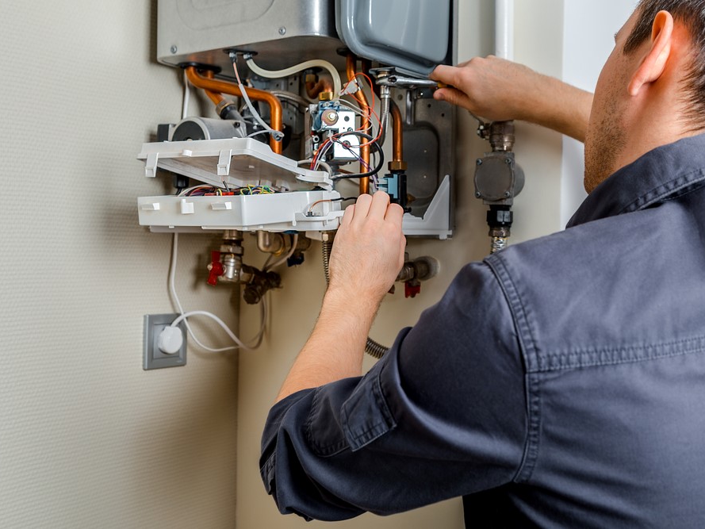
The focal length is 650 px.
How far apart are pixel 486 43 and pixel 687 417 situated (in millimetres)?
729

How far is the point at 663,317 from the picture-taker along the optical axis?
52 centimetres

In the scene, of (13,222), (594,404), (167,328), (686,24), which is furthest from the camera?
(167,328)

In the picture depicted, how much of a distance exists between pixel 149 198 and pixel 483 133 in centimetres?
55

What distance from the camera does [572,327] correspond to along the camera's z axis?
522mm

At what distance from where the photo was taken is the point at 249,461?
1468mm

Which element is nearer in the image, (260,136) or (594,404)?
(594,404)

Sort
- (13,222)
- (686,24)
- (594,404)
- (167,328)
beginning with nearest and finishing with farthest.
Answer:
(594,404) < (686,24) < (13,222) < (167,328)

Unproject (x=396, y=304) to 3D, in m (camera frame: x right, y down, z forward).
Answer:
(0.08, 0.08, 1.25)

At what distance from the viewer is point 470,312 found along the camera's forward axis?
539 mm

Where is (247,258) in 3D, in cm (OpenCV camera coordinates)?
(-24, -1, 146)

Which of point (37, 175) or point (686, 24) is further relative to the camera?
point (37, 175)

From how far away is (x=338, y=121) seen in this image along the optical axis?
1027 mm

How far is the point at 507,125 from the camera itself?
1045 millimetres

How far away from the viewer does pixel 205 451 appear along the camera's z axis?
1412 mm

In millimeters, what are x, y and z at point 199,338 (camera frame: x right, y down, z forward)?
(-326, 157, 1389)

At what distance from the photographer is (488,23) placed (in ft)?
3.51

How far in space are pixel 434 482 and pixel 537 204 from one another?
0.59 meters

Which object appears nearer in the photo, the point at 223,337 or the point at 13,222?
the point at 13,222

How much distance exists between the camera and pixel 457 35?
111cm

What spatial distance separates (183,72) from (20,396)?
68 centimetres

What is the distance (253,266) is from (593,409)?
956mm

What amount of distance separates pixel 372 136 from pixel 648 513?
0.72 m
